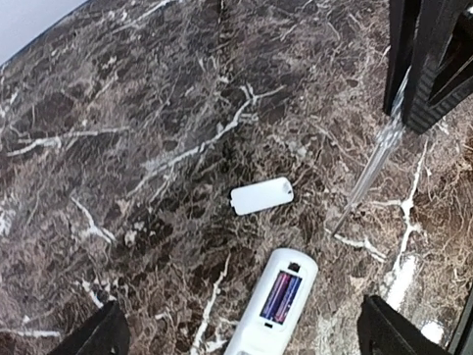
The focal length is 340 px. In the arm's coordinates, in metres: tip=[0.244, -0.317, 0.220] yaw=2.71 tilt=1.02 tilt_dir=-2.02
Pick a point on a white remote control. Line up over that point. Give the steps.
White remote control: pixel (260, 337)
Spot straight below the gripper: (237, 335)
Gap right in the picture ≈ 0.020 m
Gap up in the picture ≈ -0.003 m
Picture right, in the arm's axes = (cos(yaw), sin(yaw)) = (cos(2.71), sin(2.71)) = (-0.908, 0.418)
Picture up, in the arm's axes = (-sin(yaw), cos(yaw)) = (-0.418, -0.908)
Move = gap right × picture right + gap up × picture up = 0.020 × (-0.908, 0.418) + (-0.003) × (-0.418, -0.908) = (-0.017, 0.011) m
New position = tip + move = (0.244, -0.317) + (-0.017, 0.011) = (0.227, -0.306) m
Length of the move = √((-0.017)² + 0.011²) = 0.02025 m
Lined up before the move (within 0.02 m)? 0.02025 ≥ 0.02, so no
